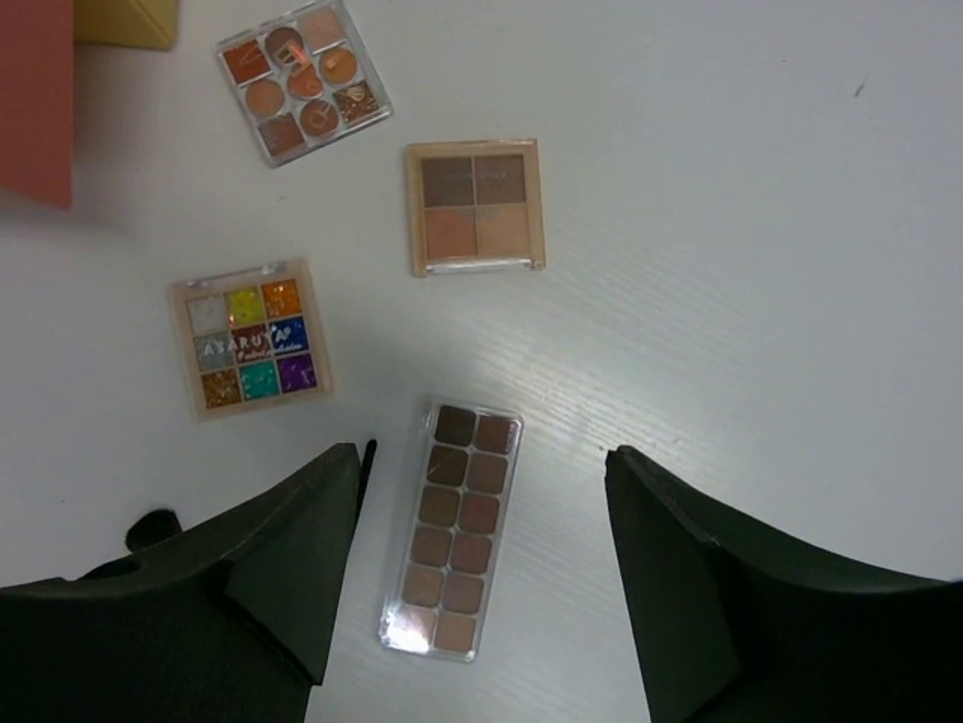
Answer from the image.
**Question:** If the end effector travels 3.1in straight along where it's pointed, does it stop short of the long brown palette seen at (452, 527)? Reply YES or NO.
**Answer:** NO

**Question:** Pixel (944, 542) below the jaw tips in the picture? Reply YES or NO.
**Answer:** YES

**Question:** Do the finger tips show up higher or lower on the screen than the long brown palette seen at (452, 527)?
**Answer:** higher

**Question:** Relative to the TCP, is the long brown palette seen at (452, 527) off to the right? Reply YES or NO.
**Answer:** NO

